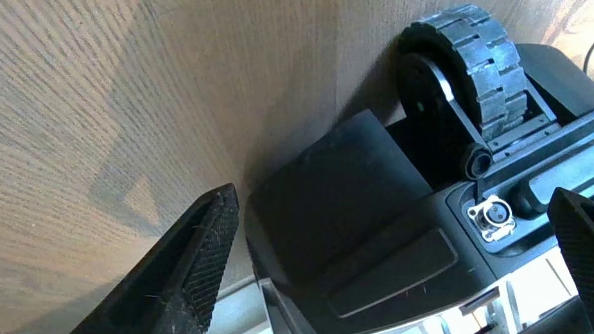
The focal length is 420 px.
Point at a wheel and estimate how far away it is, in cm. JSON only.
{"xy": [458, 36], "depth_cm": 33.9}
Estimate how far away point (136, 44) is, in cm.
26.2
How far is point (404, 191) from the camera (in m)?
0.368
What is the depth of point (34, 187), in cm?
32.7
